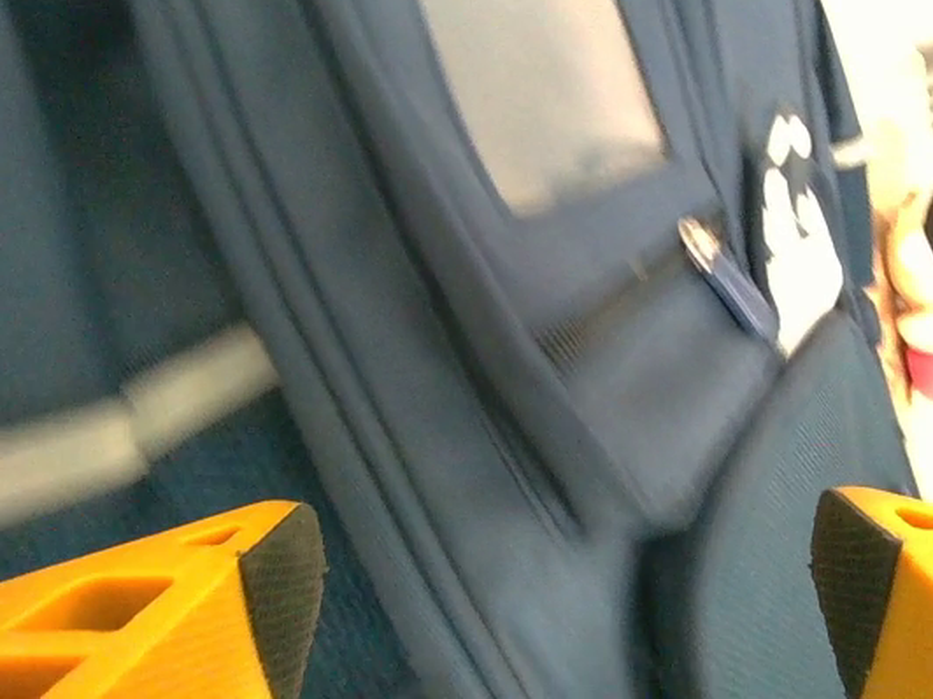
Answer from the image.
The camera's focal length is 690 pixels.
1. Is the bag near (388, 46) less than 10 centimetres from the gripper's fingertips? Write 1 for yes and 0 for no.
1
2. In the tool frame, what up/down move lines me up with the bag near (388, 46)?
5.6 centimetres up
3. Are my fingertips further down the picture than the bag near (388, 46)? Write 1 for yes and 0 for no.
1
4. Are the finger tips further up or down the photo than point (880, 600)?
up
